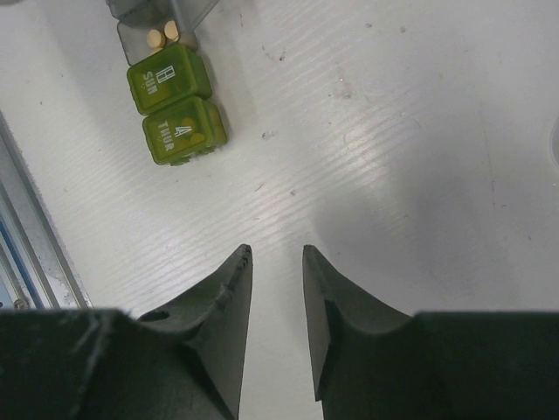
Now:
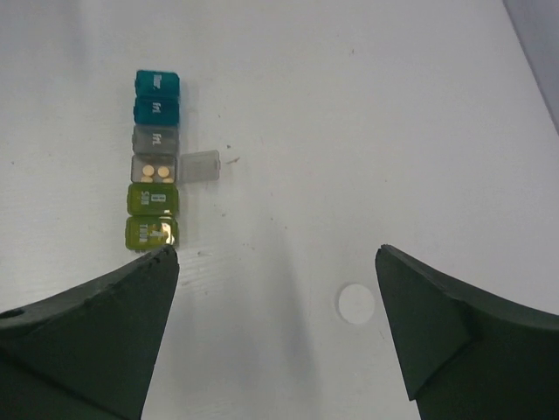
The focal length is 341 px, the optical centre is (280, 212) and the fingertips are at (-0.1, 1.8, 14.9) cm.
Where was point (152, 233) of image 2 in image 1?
[176, 131]
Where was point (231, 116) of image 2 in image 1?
out of view
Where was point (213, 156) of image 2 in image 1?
out of view
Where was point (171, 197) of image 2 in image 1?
[182, 65]
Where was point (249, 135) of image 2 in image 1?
out of view
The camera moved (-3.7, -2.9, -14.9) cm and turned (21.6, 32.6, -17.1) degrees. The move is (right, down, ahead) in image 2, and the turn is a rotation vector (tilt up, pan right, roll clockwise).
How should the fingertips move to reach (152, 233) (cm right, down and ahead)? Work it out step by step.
In image 1: (176, 131)
Lens distortion: small
With the camera's turn undone = (176, 131) rotated by (-21.6, -32.6, 17.1) degrees = (-79, 183)
Parallax in x = -79 - 152 = -231 px
Pixels from centre = -79 - 280 = -359 px
Depth = (focal length × move right - pixels from centre × move ahead) / parallax = (341 × (-3.7) - (-359) × (-14.9)) / (-231) = (-1261.7 - 5349.1) / (-231) = -6610.8 / (-231) = 28.6 cm
Right of the camera = (x - centre x) × depth / focal length = (152 - 280) × 28.6 / 341 = -10.7 cm
Down from the camera = (y - centre y) × depth / focal length = (233 - 212) × 28.6 / 341 = 1.8 cm
From the fingertips = (right, down, depth) - fingertips = (-10.7, 1.8, 28.6) - (-0.1, 1.8, 14.9) = (-10.6, 0.0, 13.7) cm
Between the fingers? no
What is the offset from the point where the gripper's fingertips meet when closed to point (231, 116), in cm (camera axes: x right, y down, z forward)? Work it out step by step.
In image 1: out of view, so can't triangulate
Estimated depth ≈ 35.8 cm
Right of the camera = (x - centre x) × depth / focal length = (231 - 280) × 35.8 / 341 = -5.1 cm
Down from the camera = (y - centre y) × depth / focal length = (116 - 212) × 35.8 / 341 = -10.1 cm
From the fingertips = (right, down, depth) - fingertips = (-5.1, -10.1, 35.8) - (-0.1, 1.8, 14.9) = (-5.0, -11.9, 20.9) cm
Between the fingers? no
